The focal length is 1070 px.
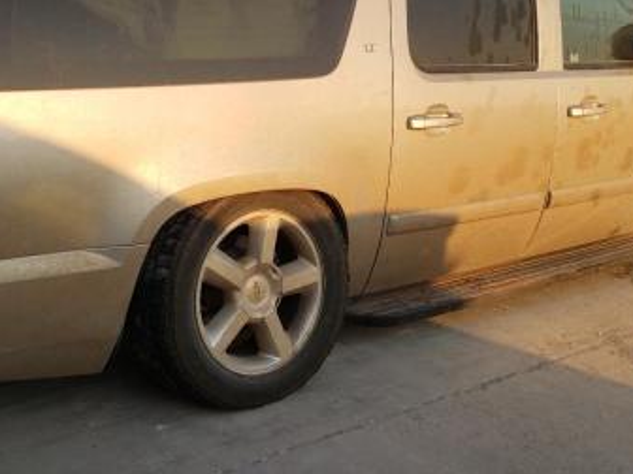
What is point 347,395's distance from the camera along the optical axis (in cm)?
382

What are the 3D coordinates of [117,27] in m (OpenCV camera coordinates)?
(-0.59, -0.63, 3.14)

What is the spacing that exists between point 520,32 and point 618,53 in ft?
2.39

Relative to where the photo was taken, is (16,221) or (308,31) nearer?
(16,221)

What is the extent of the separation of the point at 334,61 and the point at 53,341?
1333 mm

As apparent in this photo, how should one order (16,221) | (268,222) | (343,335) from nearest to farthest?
(16,221)
(268,222)
(343,335)

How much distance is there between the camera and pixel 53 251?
3068 mm

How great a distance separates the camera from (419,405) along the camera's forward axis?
378 centimetres

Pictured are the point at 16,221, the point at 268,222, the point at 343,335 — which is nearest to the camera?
the point at 16,221

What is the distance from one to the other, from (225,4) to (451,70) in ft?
3.39

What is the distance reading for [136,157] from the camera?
3.15 metres

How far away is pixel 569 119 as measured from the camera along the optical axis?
452 cm

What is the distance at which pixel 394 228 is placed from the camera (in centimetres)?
398

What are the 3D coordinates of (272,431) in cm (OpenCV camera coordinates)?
(-15, 64, 351)

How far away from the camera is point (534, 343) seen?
447cm

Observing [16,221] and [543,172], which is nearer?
[16,221]

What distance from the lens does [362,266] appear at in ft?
13.1

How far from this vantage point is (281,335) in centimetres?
368

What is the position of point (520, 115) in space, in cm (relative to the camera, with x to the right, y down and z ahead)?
(81, -49, 430)

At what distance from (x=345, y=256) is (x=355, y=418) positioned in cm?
58

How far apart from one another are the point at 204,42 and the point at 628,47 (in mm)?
2374

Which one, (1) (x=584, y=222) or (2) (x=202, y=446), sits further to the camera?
(1) (x=584, y=222)

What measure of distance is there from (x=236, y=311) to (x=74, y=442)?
2.20ft
